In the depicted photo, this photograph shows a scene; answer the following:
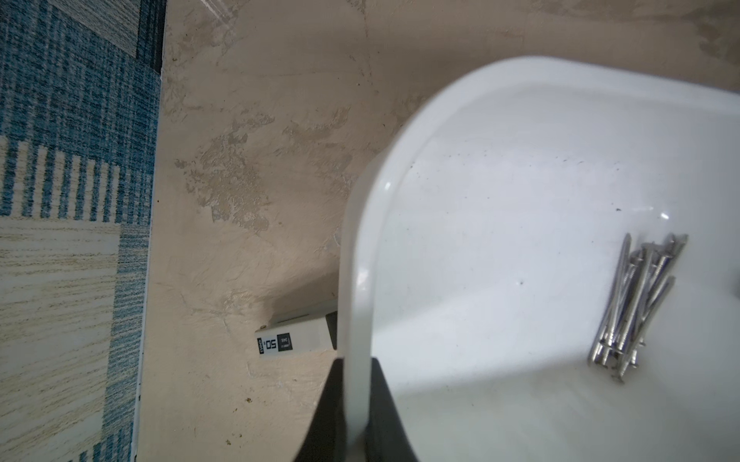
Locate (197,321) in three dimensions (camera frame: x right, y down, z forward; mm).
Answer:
(-180, 99, 286)

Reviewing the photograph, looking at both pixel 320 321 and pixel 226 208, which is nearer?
pixel 320 321

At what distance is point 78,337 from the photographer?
0.297 metres

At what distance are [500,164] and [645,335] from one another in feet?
0.545

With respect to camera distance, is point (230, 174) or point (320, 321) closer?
point (320, 321)

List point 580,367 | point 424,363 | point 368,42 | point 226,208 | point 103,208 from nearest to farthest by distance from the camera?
1. point 424,363
2. point 580,367
3. point 368,42
4. point 226,208
5. point 103,208

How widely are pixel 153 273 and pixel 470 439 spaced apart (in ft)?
1.156

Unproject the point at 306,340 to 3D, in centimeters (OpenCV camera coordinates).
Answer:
(-4.3, 8.6, 20.5)

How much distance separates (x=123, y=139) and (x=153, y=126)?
0.144ft

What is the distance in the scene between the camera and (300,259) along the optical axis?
0.847 ft

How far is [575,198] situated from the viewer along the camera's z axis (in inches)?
5.89

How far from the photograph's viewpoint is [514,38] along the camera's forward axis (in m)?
0.219

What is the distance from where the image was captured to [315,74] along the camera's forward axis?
263mm

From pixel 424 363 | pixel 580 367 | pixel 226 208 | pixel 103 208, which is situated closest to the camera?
pixel 424 363

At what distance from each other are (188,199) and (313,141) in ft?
0.531

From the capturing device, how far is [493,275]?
0.146m

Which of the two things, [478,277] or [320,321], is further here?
[320,321]

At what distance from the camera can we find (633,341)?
17.8 centimetres

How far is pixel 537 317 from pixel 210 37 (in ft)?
1.336

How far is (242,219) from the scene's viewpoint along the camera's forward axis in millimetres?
277

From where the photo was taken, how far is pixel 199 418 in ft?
0.915

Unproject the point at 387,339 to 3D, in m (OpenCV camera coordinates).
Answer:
(0.014, 0.055, 0.133)

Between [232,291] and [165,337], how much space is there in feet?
0.343
